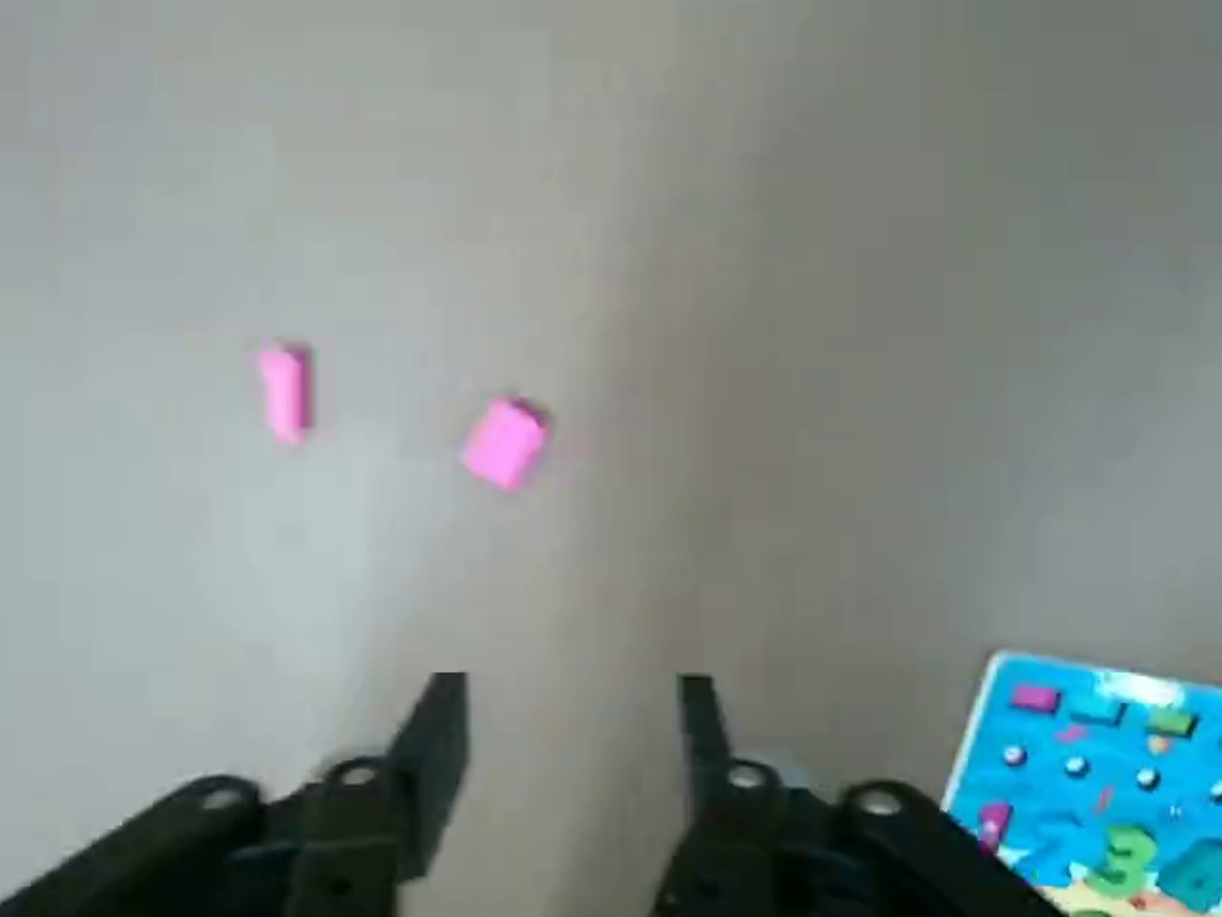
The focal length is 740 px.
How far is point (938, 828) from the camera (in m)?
0.094
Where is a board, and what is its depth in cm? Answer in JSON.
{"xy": [1089, 765], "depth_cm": 37.7}
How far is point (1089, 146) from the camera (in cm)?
31.4
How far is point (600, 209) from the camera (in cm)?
31.9
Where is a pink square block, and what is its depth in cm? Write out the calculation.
Location: (506, 440)
Edge pixels: (485, 478), (526, 407)
Span in the image = sqrt((526 - 485)**2 + (478 - 407)**2) = 82 px
Real span ~ 3.7 cm
Depth = focal length * real span / span in the image = 740 * 3.7 / 82 = 33.4 cm
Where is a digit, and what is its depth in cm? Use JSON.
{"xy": [1131, 845], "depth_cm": 38.3}
